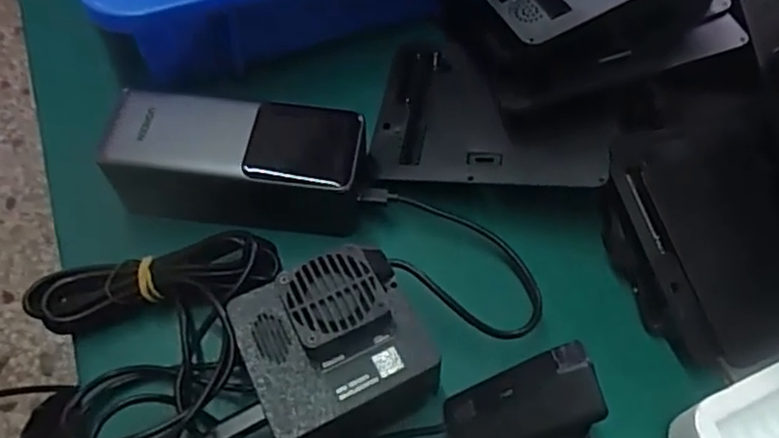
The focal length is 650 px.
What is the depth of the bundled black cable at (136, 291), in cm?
31.8
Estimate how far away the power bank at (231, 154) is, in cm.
34.4
